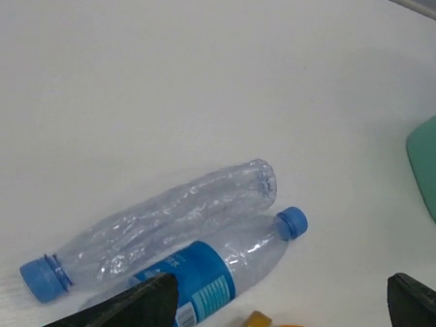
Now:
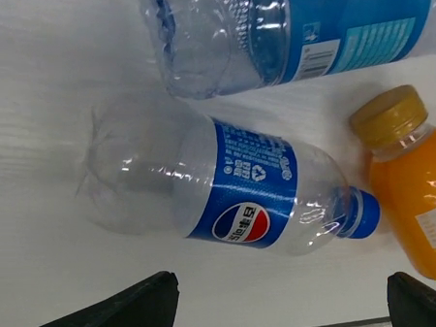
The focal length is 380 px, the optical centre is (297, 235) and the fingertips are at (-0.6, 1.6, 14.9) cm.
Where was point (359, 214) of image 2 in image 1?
out of view
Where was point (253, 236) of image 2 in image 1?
out of view
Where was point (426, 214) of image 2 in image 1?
out of view
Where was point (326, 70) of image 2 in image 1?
[195, 320]
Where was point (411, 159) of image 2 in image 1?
out of view
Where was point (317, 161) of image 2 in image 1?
out of view
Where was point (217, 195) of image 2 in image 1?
out of view
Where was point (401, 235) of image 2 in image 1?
out of view
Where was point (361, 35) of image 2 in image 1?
[201, 295]
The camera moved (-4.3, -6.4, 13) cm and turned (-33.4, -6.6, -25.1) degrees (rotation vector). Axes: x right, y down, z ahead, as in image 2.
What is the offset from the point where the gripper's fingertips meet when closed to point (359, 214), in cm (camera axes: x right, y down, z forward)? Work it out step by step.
Same point in image 1: out of view, so can't triangulate
Depth: about 21.7 cm
Right of the camera = (x - centre x) * depth / focal length = (359 - 297) * 21.7 / 380 = 3.5 cm
Down from the camera = (y - centre y) * depth / focal length = (214 - 235) * 21.7 / 380 = -1.2 cm
Offset = (right, down, depth) - fingertips = (3.5, -1.2, 21.7) - (-0.6, 1.6, 14.9) = (4.1, -2.8, 6.8) cm
Would the fingertips close on that exact spot? no
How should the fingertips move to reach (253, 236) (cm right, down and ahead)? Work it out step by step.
Same point in image 1: out of view, so can't triangulate
Depth: about 17.6 cm
Right of the camera = (x - centre x) * depth / focal length = (253 - 297) * 17.6 / 380 = -2.0 cm
Down from the camera = (y - centre y) * depth / focal length = (236 - 235) * 17.6 / 380 = 0.0 cm
Offset = (right, down, depth) - fingertips = (-2.0, 0.0, 17.6) - (-0.6, 1.6, 14.9) = (-1.4, -1.6, 2.7) cm
Would the fingertips close on that exact spot? no
